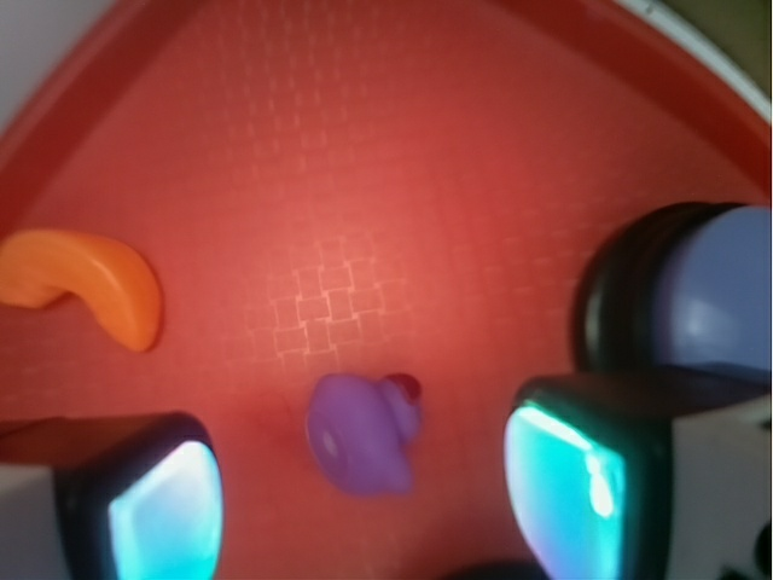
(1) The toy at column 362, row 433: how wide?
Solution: 29 millimeters
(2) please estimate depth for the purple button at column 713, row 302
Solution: 90 millimeters
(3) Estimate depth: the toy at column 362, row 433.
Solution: 95 millimeters
